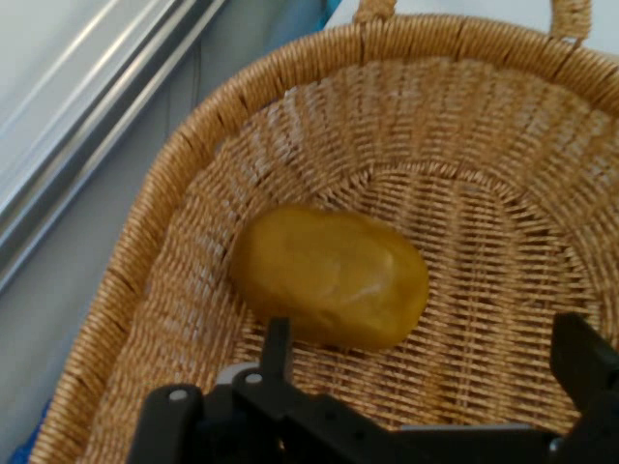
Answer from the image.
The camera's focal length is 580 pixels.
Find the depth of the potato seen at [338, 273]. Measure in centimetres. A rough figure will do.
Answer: ~25 cm
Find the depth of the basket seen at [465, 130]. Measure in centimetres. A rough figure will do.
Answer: ~32 cm
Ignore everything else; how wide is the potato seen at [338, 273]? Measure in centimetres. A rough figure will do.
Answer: ~6 cm
